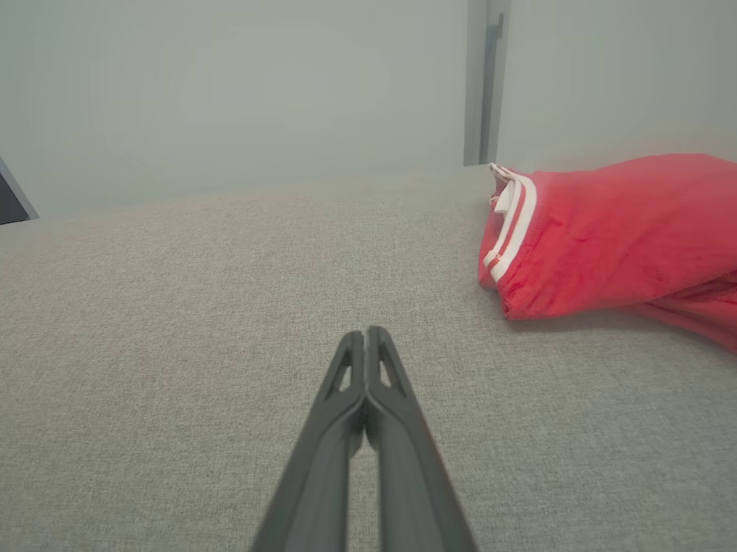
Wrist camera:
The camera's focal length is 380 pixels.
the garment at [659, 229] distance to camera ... 0.217 m
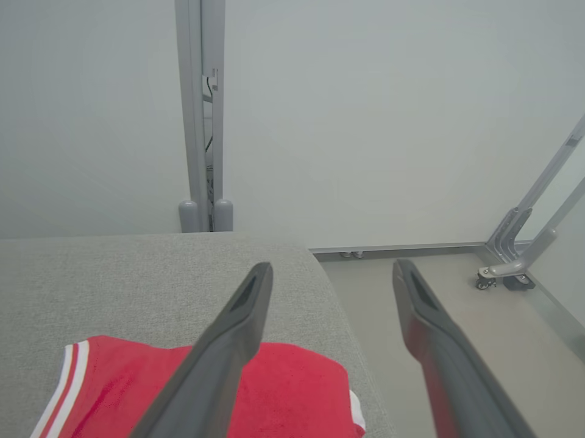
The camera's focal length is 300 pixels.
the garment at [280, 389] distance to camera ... 0.232 m
